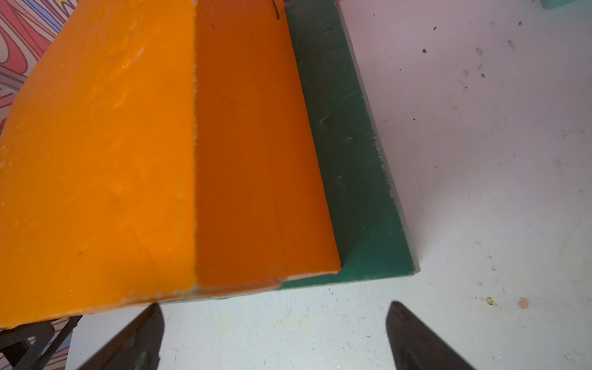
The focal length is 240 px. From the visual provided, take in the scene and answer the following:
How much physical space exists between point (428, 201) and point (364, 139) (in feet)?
0.410

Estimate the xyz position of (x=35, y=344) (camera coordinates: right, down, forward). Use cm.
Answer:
(-25.5, 14.6, 21.3)

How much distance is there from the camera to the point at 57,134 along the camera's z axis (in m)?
0.142

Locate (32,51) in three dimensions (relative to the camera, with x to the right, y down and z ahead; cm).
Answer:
(-58.1, -27.6, 46.9)

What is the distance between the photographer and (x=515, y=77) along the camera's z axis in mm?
243

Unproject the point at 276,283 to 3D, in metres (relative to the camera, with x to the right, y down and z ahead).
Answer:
(-0.008, 0.035, 0.089)

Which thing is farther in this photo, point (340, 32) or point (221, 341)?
point (221, 341)

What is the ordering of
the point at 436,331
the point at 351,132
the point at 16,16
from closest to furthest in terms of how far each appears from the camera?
1. the point at 351,132
2. the point at 436,331
3. the point at 16,16

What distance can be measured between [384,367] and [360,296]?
2.29 inches

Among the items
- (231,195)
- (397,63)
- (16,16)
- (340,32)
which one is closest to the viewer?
(231,195)

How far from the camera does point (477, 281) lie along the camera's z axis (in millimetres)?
219

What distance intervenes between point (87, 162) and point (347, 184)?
15.1 cm

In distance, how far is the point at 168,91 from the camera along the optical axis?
0.089 metres

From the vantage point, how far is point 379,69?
31.0cm

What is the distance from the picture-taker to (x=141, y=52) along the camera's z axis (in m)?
0.108

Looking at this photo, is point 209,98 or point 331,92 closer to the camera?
point 209,98

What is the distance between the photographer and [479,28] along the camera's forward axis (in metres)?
0.268

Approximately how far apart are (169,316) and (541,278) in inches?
17.78

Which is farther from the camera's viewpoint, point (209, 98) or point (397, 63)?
point (397, 63)

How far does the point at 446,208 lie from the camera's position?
0.241m

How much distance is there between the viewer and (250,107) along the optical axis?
11.0 cm

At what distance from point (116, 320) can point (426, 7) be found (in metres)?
0.685

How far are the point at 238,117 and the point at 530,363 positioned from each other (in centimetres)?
26.7
